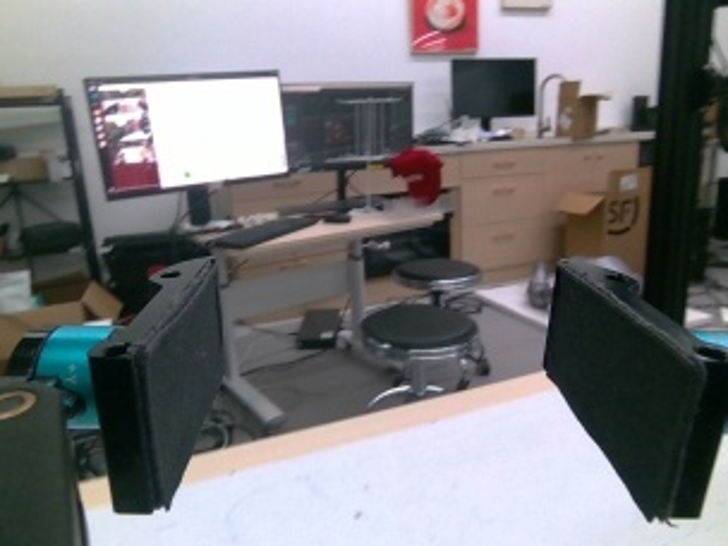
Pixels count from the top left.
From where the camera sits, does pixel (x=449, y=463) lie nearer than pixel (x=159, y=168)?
Yes.

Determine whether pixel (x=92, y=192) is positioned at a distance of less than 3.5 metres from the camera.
Yes.

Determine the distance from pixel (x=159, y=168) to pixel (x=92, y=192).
About 1.41 metres, straight-line.

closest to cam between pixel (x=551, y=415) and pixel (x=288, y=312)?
Pixel (x=551, y=415) is closest.

